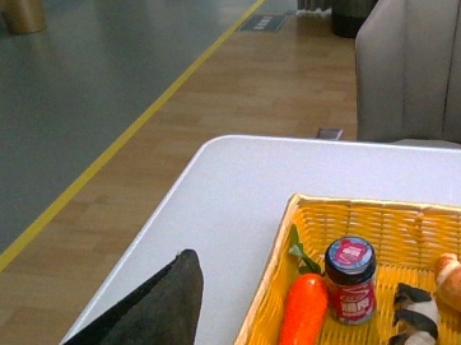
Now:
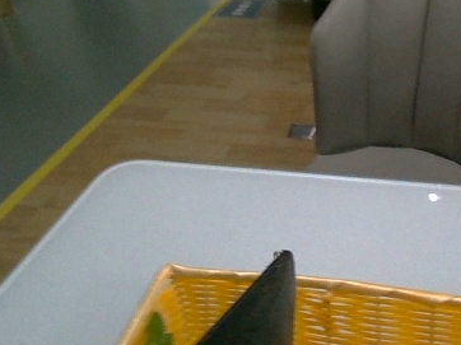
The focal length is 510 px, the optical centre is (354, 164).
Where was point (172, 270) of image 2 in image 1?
[299, 198]
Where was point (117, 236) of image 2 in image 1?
[226, 191]
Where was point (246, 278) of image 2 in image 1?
[356, 203]
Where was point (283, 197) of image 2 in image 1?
[356, 163]
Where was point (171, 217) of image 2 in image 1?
[267, 177]
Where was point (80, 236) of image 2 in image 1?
[197, 191]
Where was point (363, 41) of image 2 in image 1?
[403, 41]
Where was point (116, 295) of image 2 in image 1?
[238, 231]
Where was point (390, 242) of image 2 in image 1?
[450, 194]
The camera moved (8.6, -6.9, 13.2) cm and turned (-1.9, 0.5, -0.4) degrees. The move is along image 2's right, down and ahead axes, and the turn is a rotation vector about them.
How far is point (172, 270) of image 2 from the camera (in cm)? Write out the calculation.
Same point in image 1: (299, 198)
Lens distortion: small
Corrected for the turn = (299, 198) rotated by (1.9, -0.5, 0.4) degrees = (294, 181)
Shift in x = 294 - 172 = 122 px
Pixels from centre = 294 - 354 = -60 px
Depth = (focal length × move right - pixels from centre × move ahead) / shift = (510 × 8.6 - (-60) × 13.2) / 122 = (4386 - (-792)) / 122 = 5178 / 122 = 42.4 cm
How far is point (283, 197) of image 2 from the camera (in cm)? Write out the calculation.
Same point in image 1: (356, 163)
Lens distortion: small
Corrected for the turn = (356, 163) rotated by (1.9, -0.5, 0.4) degrees = (352, 146)
Shift in x = 352 - 283 = 69 px
Pixels from centre = 352 - 354 = -2 px
Depth = (focal length × move right - pixels from centre × move ahead) / shift = (510 × 8.6 - (-2) × 13.2) / 69 = (4386 - (-26.4)) / 69 = 4412.4 / 69 = 63.9 cm
